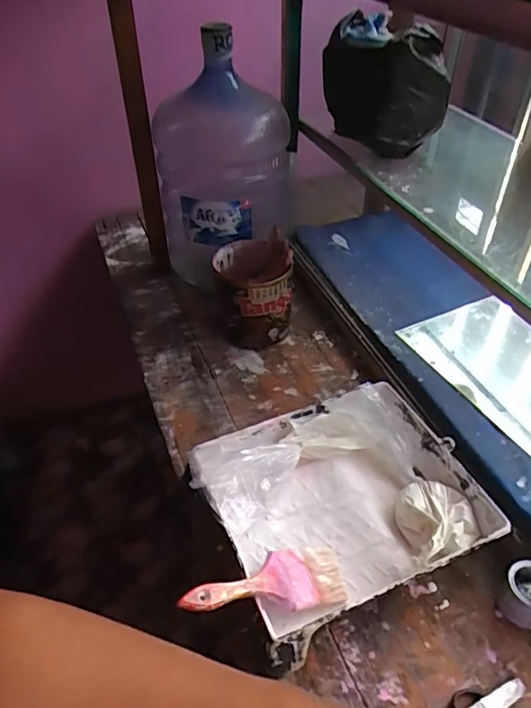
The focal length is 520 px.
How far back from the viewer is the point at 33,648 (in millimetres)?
329

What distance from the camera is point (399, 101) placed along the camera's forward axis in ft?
2.837

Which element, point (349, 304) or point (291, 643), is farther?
point (349, 304)

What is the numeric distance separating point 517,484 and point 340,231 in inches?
30.51

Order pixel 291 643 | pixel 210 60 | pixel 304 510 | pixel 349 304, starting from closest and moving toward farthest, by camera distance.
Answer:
1. pixel 291 643
2. pixel 304 510
3. pixel 210 60
4. pixel 349 304

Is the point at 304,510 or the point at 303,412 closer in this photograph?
the point at 304,510

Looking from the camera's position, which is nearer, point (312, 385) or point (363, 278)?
point (312, 385)

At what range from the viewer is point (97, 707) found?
32.2 centimetres

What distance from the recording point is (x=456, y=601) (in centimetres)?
66.8

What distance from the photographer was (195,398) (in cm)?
93.9

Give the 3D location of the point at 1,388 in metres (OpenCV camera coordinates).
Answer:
(-0.843, 0.111, 1.663)

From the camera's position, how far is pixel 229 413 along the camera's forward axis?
895 millimetres

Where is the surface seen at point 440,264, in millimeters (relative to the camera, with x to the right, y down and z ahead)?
(381, -195, 1133)

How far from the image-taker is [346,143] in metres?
1.061

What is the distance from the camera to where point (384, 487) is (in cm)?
78.9

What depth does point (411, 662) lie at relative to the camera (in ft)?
2.022

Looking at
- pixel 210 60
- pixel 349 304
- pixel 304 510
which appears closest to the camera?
pixel 304 510

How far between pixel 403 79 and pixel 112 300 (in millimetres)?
883

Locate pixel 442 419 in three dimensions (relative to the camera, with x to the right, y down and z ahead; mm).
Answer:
(275, 101, 809)

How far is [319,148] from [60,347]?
93.3 centimetres

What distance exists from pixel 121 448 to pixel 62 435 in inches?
7.91

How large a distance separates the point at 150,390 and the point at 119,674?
64.8 centimetres

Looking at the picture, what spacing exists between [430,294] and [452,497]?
0.509 metres
